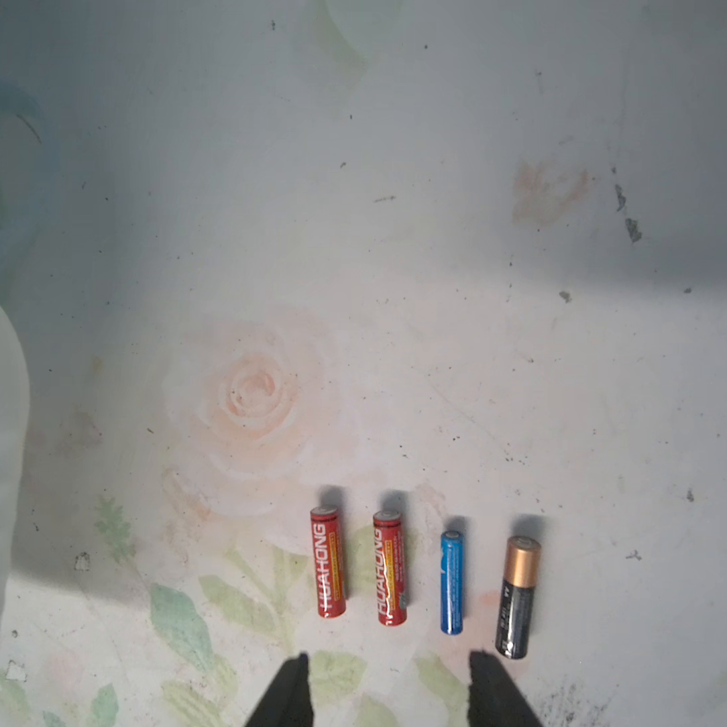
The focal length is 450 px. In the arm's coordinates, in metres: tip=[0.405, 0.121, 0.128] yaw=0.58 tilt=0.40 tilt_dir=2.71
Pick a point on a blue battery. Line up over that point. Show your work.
Blue battery: at (450, 540)
Spot straight below the gripper: (430, 495)
Error right in the image: about 0.010 m
Error up in the image: about -0.016 m
Image right, in the arm's axes = (cos(yaw), sin(yaw)) = (cos(0.58), sin(0.58)) = (0.836, 0.548)
Image up, in the arm's axes = (-sin(yaw), cos(yaw)) = (-0.548, 0.836)
Move = error right * image right + error up * image up = 0.010 * (0.836, 0.548) + (-0.016) * (-0.548, 0.836) = (0.017, -0.008) m
New position = tip + move = (0.405, 0.121) + (0.017, -0.008) = (0.422, 0.113) m
Length of the move = sqrt(0.017^2 + (-0.008)^2) = 0.019 m
Lined up already (within 0.02 m)? 0.019 < 0.02, so yes
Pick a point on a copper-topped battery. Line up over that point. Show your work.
Copper-topped battery: at (522, 546)
Spot straight below the gripper: (430, 495)
Error right in the image: about 0.040 m
Error up in the image: about -0.015 m
Image right, in the arm's axes = (cos(yaw), sin(yaw)) = (cos(0.58), sin(0.58)) = (0.836, 0.548)
Image up, in the arm's axes = (-sin(yaw), cos(yaw)) = (-0.548, 0.836)
Move = error right * image right + error up * image up = 0.040 * (0.836, 0.548) + (-0.015) * (-0.548, 0.836) = (0.042, 0.009) m
New position = tip + move = (0.405, 0.121) + (0.042, 0.009) = (0.447, 0.130) m
Length of the move = sqrt(0.042^2 + 0.009^2) = 0.043 m
Lined up already (within 0.02 m)? 0.043 >= 0.02, so no
